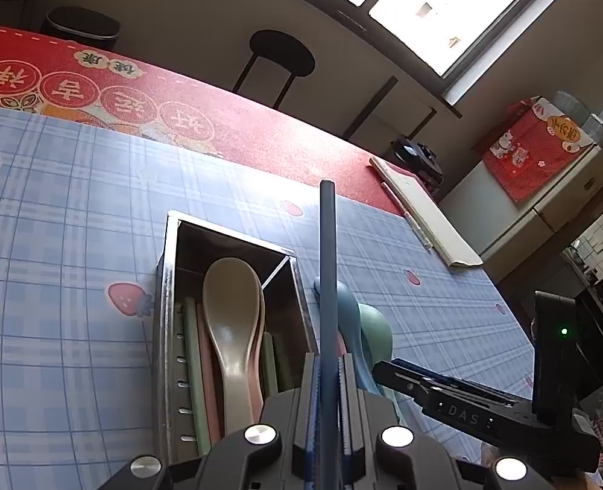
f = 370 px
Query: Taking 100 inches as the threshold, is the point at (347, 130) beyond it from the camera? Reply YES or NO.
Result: NO
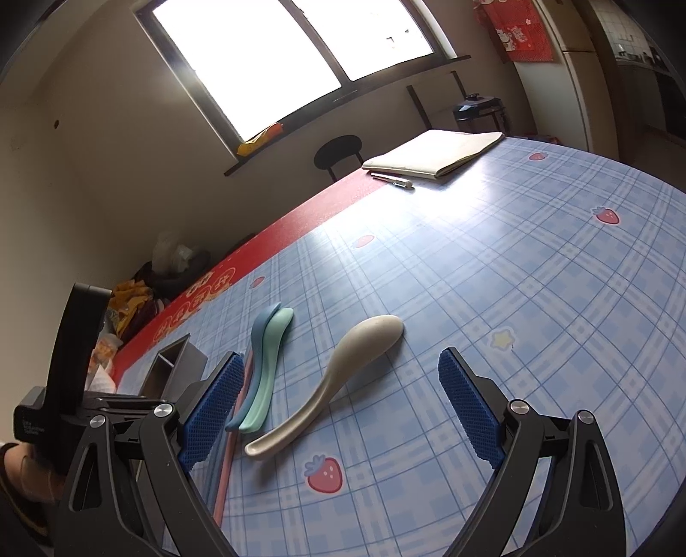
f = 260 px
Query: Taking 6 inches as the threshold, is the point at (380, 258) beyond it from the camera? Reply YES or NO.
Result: YES
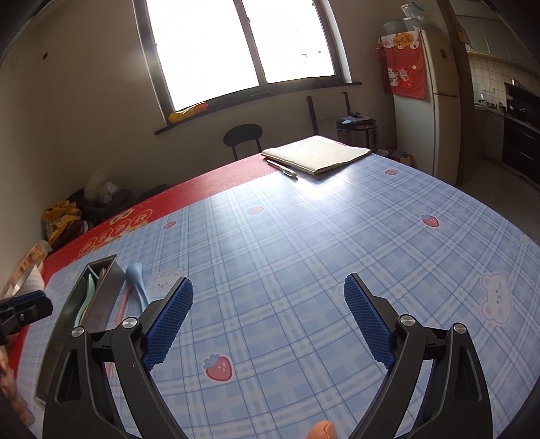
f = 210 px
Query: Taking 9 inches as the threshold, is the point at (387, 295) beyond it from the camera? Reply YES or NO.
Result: NO
